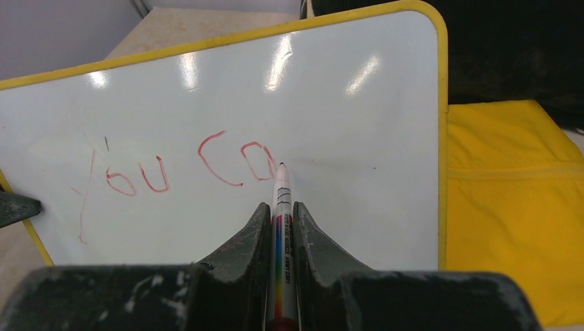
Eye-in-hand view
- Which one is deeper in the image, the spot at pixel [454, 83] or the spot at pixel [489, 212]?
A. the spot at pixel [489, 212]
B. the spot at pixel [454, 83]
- B
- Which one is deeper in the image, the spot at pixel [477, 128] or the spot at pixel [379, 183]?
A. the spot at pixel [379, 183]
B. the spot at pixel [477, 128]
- B
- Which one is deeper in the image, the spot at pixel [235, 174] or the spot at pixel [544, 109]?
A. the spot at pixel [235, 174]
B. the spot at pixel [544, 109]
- B
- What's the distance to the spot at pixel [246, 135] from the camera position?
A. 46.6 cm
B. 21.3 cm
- B
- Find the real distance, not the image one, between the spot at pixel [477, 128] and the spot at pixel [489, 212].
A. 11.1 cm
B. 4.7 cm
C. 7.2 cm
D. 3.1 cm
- A
